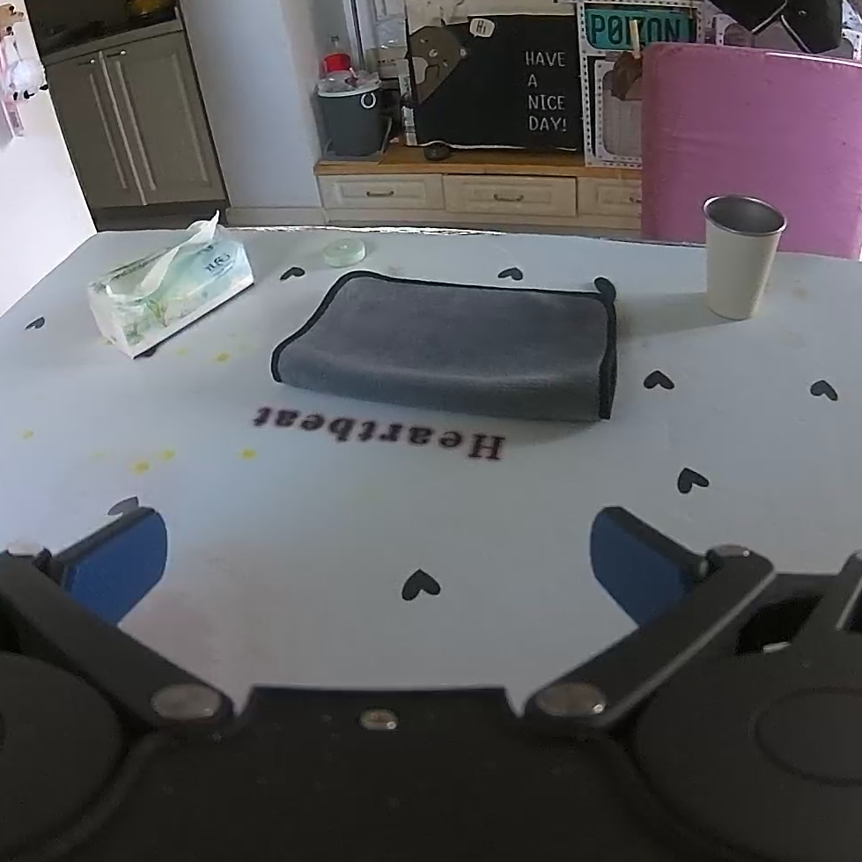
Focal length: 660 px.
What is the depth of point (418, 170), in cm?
233.1
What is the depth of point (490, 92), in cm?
214.3
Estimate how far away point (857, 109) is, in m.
1.471
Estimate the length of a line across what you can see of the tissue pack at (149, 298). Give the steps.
Actual span ≈ 18.8 cm
Opposite edges: (99, 327), (243, 246)
Apparent span = √((243 - 99)² + (327 - 246)²) = 165 px
